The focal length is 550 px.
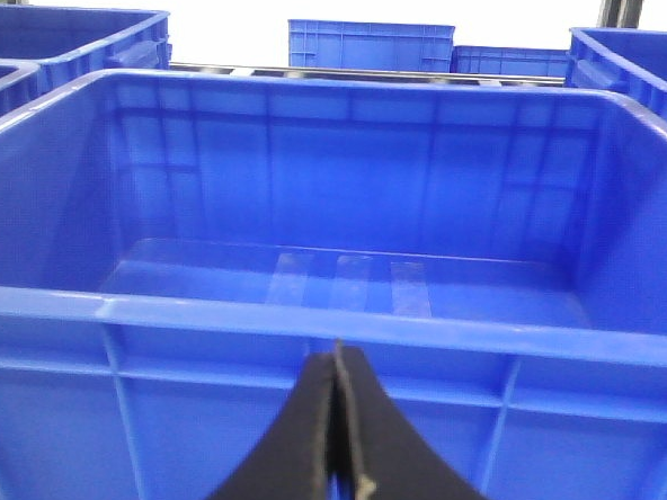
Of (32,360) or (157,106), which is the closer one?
(32,360)

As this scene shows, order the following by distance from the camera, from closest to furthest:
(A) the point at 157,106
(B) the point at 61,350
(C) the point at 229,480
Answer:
(C) the point at 229,480
(B) the point at 61,350
(A) the point at 157,106

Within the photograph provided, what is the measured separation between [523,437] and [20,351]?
0.183 m

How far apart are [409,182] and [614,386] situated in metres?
0.311

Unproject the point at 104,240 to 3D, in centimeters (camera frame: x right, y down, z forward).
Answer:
(-19.3, -0.8, 46.5)

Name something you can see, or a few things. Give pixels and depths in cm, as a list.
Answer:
- empty box [305,321]: 18.4 cm

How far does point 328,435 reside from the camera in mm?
84

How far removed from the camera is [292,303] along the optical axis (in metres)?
0.456

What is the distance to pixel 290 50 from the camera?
1411mm

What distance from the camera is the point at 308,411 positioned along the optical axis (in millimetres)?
88

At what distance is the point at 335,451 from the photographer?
95 mm

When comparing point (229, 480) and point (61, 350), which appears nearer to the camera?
point (229, 480)

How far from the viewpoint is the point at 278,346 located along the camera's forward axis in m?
0.190

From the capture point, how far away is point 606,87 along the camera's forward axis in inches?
22.32

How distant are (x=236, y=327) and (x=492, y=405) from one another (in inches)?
3.60

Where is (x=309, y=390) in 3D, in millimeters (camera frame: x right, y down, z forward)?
(-4, 24, 94)

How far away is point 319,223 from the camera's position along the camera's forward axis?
0.507 meters

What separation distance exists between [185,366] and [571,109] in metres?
0.375
